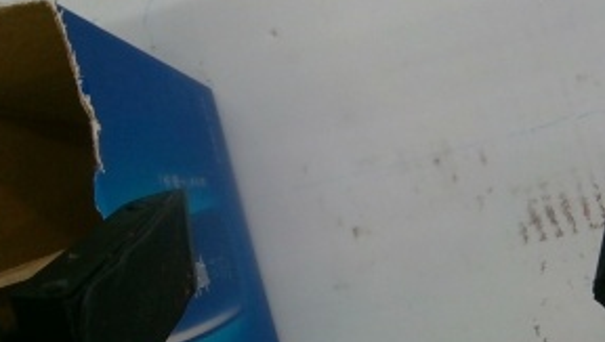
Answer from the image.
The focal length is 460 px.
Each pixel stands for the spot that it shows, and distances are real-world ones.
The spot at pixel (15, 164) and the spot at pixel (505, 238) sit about 31.0 cm from each other.
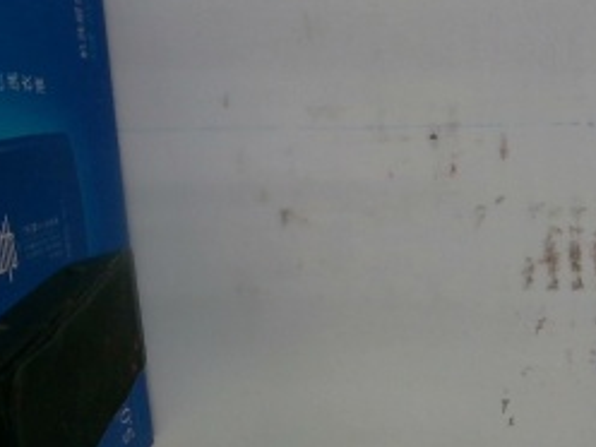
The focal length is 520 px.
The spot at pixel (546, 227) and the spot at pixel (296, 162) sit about 11.9 cm from each other.
